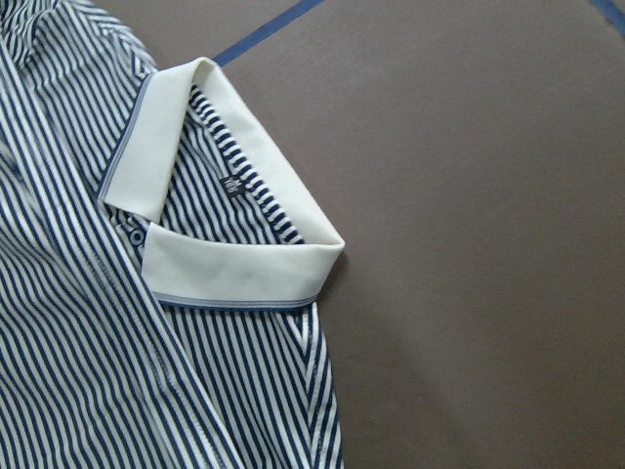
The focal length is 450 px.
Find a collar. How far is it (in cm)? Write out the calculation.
Pixel: (187, 271)
Opposite edges: (144, 248), (280, 153)
Apparent size = √((280 − 144)² + (248 − 153)²) = 166 px
Actual size ≈ 10.6 cm
Depth = focal length × actual size ÷ apparent size = 450 × 10.6 ÷ 166 = 28.7 cm
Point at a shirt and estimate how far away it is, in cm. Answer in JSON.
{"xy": [168, 249], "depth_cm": 28.7}
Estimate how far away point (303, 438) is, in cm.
25.5
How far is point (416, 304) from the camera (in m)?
0.27
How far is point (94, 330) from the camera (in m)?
0.29
